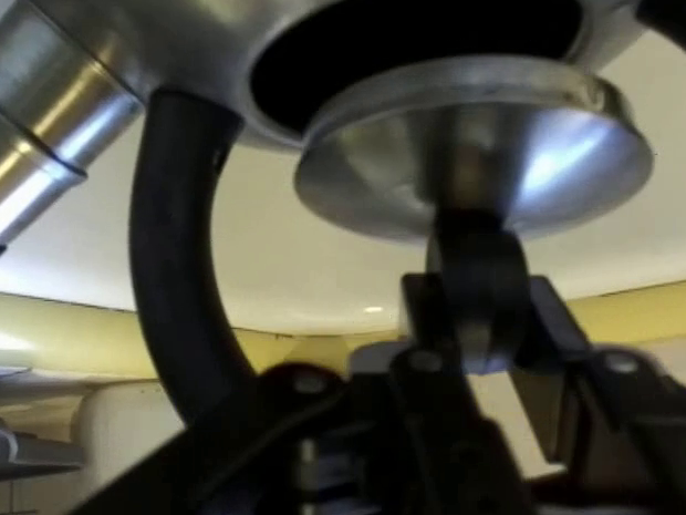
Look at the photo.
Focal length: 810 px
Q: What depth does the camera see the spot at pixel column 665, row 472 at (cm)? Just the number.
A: 9.5
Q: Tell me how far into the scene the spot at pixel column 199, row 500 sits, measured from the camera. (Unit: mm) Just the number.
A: 95
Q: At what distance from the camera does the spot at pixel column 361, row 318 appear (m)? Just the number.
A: 0.375
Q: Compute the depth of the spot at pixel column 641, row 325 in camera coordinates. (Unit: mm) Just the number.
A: 347
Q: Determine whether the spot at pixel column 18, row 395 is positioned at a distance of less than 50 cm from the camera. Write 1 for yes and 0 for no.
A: 1
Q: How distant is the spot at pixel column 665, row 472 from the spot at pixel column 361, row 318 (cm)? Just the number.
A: 28.1
